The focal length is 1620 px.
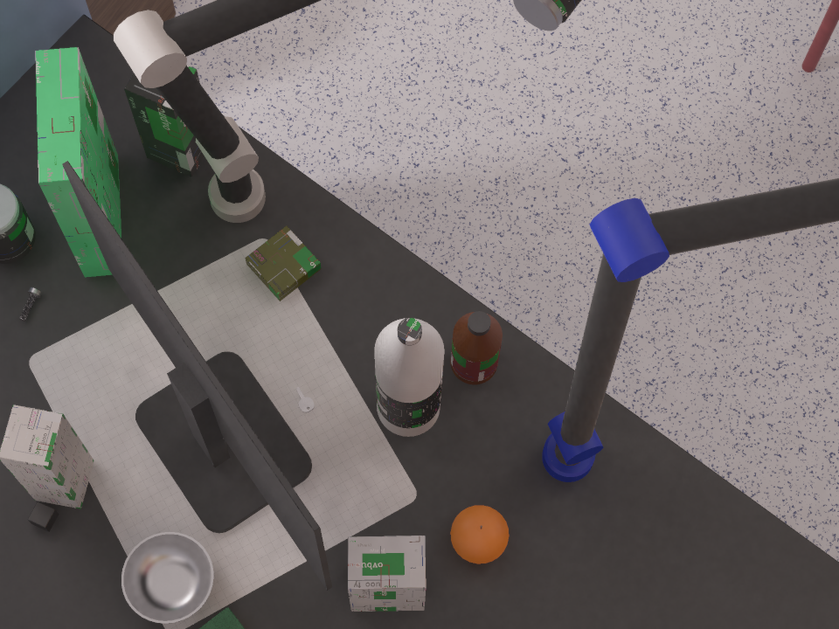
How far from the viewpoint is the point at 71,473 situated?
2.105 m

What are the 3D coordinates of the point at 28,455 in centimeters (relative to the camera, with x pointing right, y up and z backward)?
(-48.2, -17.4, -199.4)

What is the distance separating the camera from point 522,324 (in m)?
3.099

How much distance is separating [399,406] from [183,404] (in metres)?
0.282

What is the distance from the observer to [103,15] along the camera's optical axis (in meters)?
3.047

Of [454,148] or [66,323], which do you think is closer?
[66,323]

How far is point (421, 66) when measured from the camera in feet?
10.806

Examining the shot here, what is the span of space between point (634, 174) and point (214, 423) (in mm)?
1414

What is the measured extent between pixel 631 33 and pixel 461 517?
150.9cm

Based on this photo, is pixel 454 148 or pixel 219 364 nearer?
pixel 219 364

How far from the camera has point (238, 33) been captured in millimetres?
1923

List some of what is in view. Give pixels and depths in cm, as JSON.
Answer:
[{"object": "bolt", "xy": [30, 302], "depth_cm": 228.4}, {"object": "bottle", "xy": [408, 376], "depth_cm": 200.8}]

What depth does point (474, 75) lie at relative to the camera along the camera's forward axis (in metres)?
3.288

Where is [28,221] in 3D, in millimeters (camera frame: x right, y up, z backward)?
(-552, 131, -2284)

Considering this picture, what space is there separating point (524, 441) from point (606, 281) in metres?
0.706

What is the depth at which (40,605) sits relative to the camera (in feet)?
7.043

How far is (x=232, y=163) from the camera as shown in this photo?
2175mm

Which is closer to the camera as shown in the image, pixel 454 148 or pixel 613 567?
pixel 613 567
